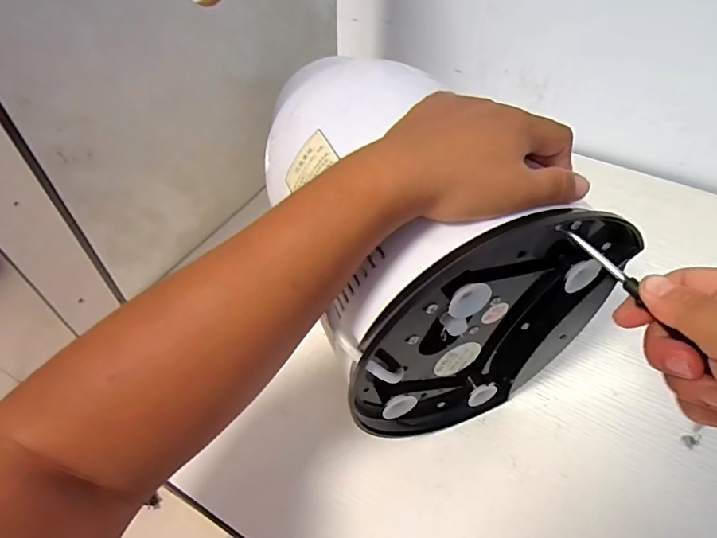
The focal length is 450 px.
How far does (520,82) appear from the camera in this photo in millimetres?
635

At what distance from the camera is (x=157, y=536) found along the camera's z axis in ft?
3.341

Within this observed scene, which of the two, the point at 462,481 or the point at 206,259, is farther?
the point at 462,481

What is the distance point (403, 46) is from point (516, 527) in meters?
0.618

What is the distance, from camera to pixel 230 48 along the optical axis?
43.7cm

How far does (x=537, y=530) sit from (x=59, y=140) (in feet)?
1.478

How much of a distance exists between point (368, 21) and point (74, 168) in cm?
49.5

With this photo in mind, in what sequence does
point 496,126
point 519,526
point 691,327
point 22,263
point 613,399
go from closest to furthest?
1. point 691,327
2. point 496,126
3. point 519,526
4. point 613,399
5. point 22,263

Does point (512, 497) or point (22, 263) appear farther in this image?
point (22, 263)

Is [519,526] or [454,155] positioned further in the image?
[519,526]

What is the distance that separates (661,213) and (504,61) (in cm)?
29.1

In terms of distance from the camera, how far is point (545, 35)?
0.618 m

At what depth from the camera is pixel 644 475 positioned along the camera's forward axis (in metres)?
0.342

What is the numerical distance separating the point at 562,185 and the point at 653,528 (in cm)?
26.5

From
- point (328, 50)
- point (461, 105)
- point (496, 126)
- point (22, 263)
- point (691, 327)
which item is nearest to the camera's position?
point (691, 327)

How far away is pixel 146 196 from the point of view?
420 mm

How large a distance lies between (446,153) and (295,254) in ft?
0.283

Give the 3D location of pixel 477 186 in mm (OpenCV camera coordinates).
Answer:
(58, -40, 221)

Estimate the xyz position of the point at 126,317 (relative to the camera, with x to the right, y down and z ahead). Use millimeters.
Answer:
(-109, 23, 215)

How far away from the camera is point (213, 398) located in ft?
0.728

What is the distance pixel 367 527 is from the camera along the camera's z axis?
0.328 m

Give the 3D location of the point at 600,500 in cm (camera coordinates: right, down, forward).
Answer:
(18.1, 17.4, 33.7)

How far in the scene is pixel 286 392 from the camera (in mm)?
409
